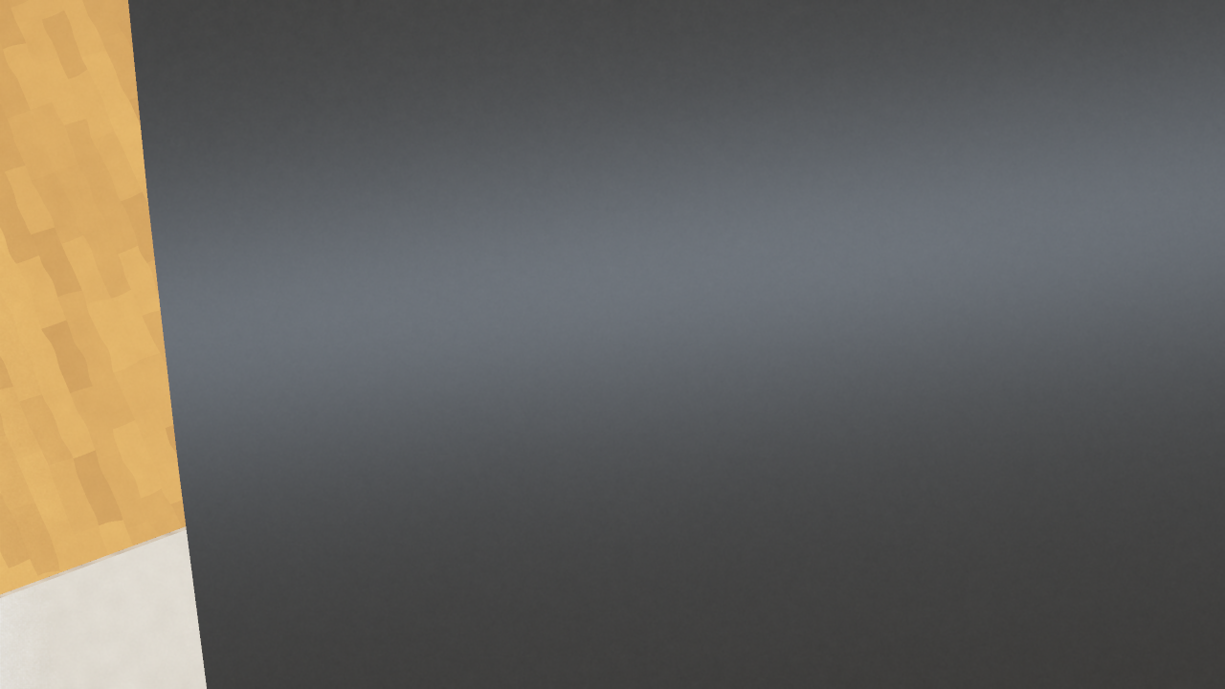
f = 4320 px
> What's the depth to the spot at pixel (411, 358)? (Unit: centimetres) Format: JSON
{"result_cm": 38.0}
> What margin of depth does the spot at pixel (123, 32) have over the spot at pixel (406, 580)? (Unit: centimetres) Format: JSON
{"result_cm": 180.3}
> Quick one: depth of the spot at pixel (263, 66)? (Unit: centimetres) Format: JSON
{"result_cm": 38.6}
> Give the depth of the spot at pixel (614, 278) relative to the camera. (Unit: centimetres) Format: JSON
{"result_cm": 38.1}
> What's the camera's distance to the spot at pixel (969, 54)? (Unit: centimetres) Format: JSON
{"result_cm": 38.7}
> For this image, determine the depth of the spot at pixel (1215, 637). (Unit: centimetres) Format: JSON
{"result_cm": 39.9}
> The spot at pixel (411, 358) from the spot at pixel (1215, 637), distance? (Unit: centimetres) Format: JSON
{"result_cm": 8.0}
